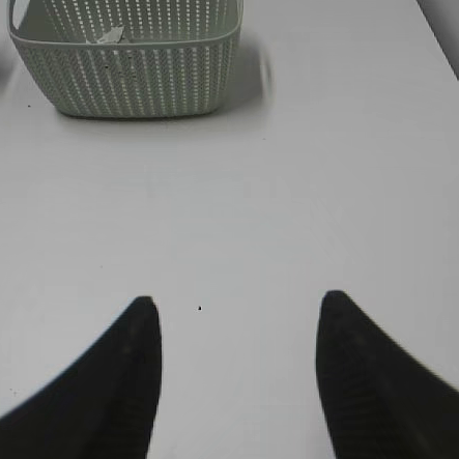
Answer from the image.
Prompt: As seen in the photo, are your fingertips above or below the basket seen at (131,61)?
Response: In the photo, the fingertips are below the basket seen at (131,61).

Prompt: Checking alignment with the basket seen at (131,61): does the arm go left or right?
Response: Left for the basket seen at (131,61).

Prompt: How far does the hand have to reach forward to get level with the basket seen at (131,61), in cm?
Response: Looks like 35.6 cm.

